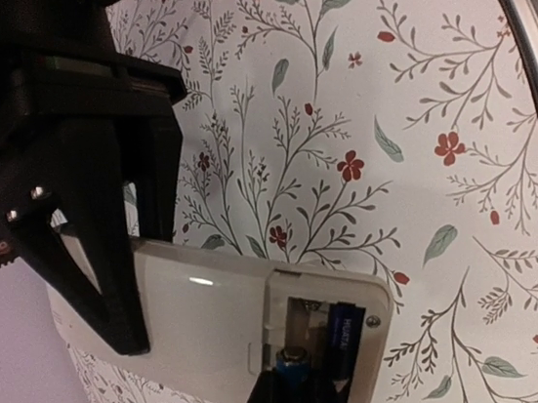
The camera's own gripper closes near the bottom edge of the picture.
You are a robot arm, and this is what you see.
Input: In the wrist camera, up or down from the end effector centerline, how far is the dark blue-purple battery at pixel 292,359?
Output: up by 1.4 centimeters
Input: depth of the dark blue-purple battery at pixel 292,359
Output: 8.6 centimeters
